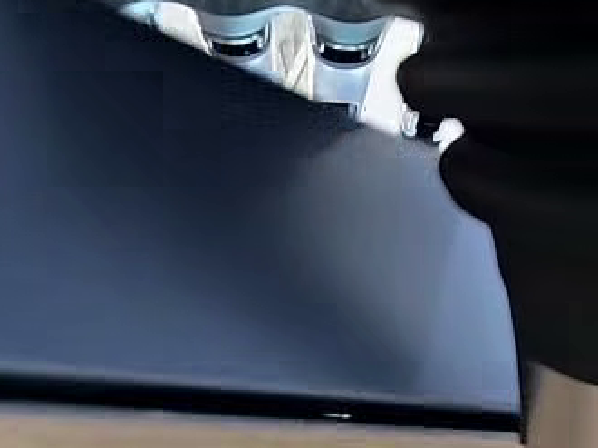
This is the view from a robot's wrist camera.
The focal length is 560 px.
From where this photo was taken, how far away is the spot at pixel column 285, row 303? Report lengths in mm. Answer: Approximately 96 mm
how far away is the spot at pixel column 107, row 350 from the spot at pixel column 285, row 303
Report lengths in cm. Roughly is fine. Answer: Approximately 3 cm
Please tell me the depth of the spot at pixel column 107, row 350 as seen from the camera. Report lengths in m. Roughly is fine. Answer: Approximately 0.08 m
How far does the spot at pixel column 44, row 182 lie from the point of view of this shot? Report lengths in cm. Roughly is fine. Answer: Approximately 8 cm
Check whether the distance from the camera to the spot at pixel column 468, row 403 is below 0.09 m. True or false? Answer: False
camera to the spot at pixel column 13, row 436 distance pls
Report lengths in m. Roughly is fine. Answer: Approximately 0.10 m
